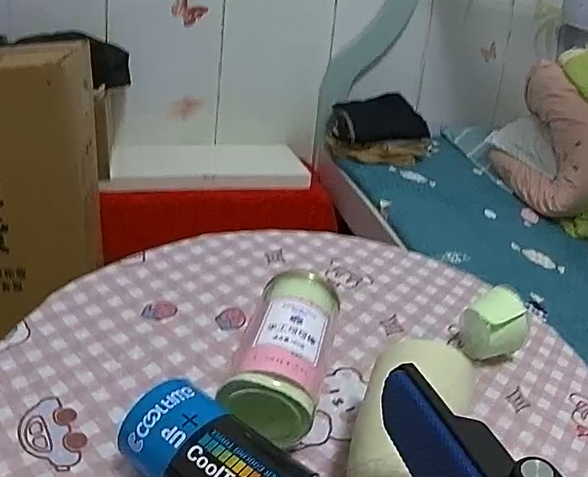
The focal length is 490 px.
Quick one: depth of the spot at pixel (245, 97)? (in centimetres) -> The camera is 173.0 centimetres from the spot at pixel (245, 97).
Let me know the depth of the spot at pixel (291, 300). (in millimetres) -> 373 millimetres.
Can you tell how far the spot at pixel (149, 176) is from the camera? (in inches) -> Roughly 57.6 inches from the viewpoint.
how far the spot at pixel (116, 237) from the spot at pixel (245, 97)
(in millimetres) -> Straight line: 696 millimetres.
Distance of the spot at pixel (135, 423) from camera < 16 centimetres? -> No.
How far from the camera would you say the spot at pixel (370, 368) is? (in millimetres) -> 415 millimetres.
